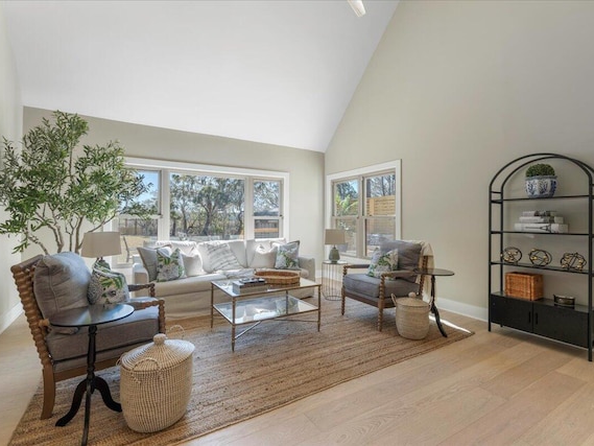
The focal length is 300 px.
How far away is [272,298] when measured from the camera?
3.78 meters

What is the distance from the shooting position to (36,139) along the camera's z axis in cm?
317

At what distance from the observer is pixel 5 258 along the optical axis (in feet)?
11.1

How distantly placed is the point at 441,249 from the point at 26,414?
4.37m

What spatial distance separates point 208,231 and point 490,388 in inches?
176

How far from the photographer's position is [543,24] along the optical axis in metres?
3.12

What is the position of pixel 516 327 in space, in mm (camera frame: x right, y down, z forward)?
(2220, 1058, 3065)

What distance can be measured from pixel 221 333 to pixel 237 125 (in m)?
3.50

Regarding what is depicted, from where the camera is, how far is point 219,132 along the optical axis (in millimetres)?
5227

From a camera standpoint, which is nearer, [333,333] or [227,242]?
[333,333]

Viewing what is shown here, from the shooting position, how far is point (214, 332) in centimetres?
321

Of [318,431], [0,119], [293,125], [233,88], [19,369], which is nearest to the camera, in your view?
[318,431]

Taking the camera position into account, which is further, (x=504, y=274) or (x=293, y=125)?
(x=293, y=125)

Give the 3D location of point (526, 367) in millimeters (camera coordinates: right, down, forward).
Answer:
(1911, 1199, 2519)

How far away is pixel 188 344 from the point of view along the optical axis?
1926 mm

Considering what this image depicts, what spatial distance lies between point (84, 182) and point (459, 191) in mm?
4419

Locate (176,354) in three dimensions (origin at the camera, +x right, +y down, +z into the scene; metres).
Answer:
(-0.71, 0.78, 1.78)

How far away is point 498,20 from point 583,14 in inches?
31.6

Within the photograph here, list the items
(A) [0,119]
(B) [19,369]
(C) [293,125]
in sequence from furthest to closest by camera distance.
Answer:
(C) [293,125] → (A) [0,119] → (B) [19,369]

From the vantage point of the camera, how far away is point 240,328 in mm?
3368

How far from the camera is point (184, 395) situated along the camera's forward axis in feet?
5.89

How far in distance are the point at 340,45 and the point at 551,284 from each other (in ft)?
13.7

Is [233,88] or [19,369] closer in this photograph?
[19,369]
